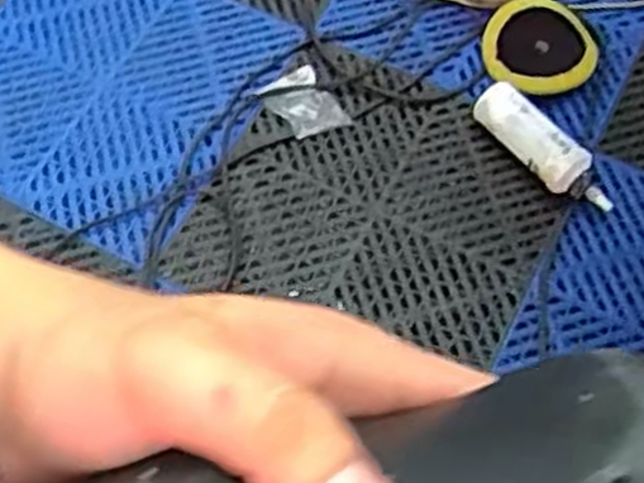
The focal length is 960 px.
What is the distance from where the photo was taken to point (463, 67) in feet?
4.112

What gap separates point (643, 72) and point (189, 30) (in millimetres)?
610

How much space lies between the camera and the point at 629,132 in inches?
48.06

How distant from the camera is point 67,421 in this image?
0.211m

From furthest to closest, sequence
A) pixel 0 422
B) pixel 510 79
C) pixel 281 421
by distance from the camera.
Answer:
1. pixel 510 79
2. pixel 0 422
3. pixel 281 421

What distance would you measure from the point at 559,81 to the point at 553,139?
0.117 meters

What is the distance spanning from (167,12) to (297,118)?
0.262 m

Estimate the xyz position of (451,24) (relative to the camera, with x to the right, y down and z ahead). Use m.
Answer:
(0.175, -0.294, 1.289)

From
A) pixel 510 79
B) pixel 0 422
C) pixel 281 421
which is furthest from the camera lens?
pixel 510 79

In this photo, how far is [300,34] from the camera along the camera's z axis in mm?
1283

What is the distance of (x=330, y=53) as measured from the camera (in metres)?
1.270

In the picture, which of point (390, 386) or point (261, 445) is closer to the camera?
point (261, 445)

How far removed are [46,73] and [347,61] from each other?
0.416 meters

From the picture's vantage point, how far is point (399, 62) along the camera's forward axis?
1.268 meters

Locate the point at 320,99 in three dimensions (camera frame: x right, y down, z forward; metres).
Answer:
(-0.002, -0.185, 1.242)

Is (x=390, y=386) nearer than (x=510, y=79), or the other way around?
(x=390, y=386)

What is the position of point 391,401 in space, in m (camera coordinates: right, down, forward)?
(0.017, 0.039, 0.237)

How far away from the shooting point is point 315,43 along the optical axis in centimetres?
127.5

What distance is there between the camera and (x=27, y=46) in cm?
131.6

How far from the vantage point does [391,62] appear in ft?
4.158

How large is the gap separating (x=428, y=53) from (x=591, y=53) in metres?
0.212

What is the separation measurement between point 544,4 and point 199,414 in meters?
1.182

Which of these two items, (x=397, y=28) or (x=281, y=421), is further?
(x=397, y=28)
